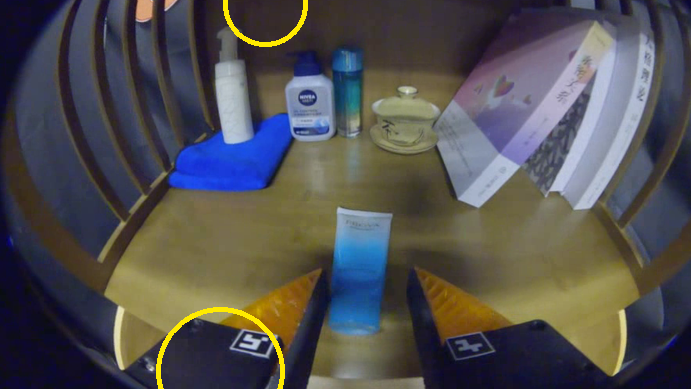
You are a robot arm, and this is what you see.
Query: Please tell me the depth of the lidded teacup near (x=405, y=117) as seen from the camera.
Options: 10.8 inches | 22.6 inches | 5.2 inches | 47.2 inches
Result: 10.8 inches
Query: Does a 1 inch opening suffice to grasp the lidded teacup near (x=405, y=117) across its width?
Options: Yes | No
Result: No
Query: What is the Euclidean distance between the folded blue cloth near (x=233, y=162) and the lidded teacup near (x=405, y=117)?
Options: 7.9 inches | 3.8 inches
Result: 7.9 inches
